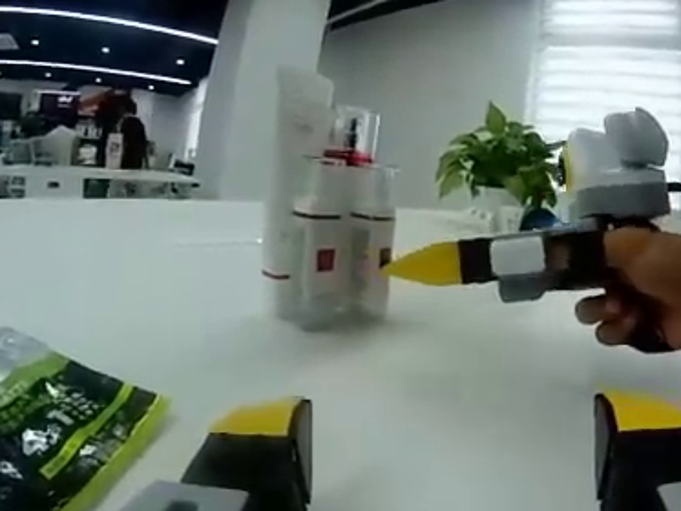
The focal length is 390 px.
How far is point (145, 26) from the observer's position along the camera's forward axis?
12.608 feet

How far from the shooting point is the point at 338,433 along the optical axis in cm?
16.2

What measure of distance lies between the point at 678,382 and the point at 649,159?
0.16 m

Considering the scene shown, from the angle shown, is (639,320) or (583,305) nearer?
(639,320)

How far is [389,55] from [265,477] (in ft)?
11.74

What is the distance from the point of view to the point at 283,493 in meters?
0.07

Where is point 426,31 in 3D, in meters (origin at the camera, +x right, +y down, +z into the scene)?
(0.634, -1.893, 2.829)

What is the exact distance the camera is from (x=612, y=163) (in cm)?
19.0

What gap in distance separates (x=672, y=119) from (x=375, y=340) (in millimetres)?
2443

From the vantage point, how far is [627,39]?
1.67 metres

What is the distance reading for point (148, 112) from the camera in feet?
16.64

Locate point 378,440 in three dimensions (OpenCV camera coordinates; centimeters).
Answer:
(1.3, 8.2, 15.7)

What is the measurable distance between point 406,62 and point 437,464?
11.045ft

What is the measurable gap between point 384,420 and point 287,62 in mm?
2989

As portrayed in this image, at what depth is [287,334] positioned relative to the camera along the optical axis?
0.27 metres

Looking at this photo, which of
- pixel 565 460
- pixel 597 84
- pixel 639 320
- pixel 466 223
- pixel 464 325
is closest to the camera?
pixel 565 460

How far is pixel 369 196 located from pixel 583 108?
7.920 feet

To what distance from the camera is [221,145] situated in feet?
8.64

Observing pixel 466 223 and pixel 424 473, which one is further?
pixel 466 223

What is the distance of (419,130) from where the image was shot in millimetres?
2915

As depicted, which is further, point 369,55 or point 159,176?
point 369,55

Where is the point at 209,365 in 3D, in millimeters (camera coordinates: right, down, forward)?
(-78, 63, 208)

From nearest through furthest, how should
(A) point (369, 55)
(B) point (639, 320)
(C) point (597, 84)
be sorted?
(B) point (639, 320) < (C) point (597, 84) < (A) point (369, 55)
